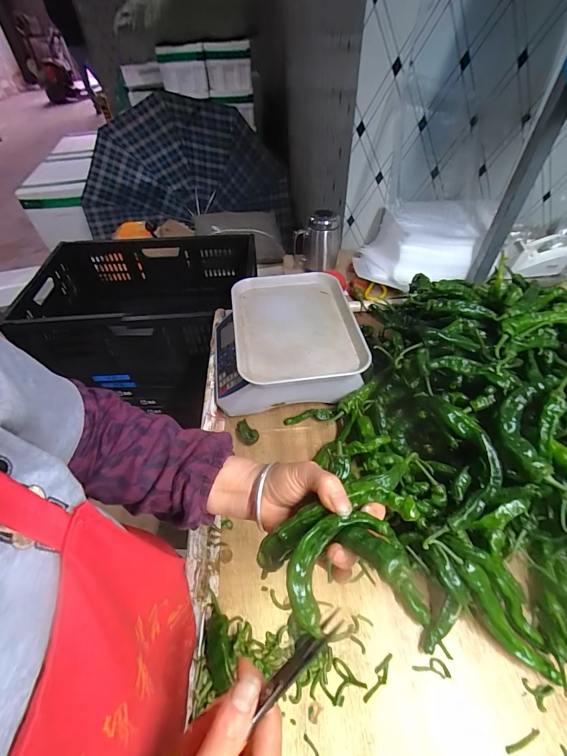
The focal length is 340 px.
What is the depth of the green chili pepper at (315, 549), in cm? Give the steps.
Edges: (370, 515), (299, 632)
Real span ≈ 10.3 cm
Span in the image = √((370 − 299)² + (632 − 515)²) = 137 px
Distance = focal length × real span / span in the image = 340 × 10.3 / 137 = 25.6 cm
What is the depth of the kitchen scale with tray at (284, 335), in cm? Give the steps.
Edges: (214, 357), (371, 356)
Real span ≈ 29.5 cm
Span in the image = √((371 − 214)² + (357 − 356)²) = 157 px
Distance = focal length × real span / span in the image = 340 × 29.5 / 157 = 63.9 cm
